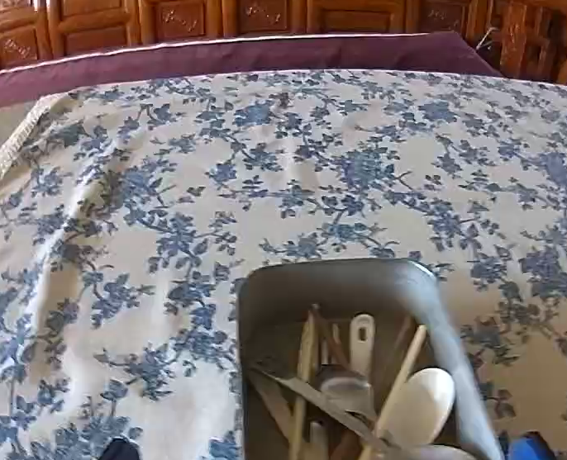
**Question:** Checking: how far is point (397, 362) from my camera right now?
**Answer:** 0.313 m

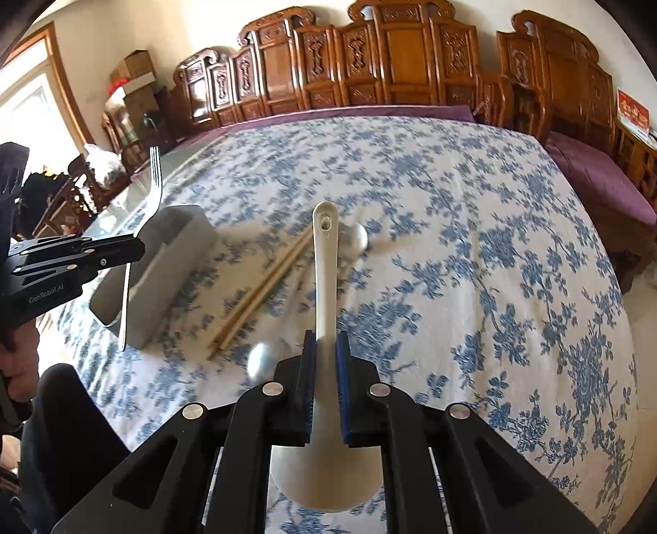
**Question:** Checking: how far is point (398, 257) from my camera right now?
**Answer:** 0.261 m

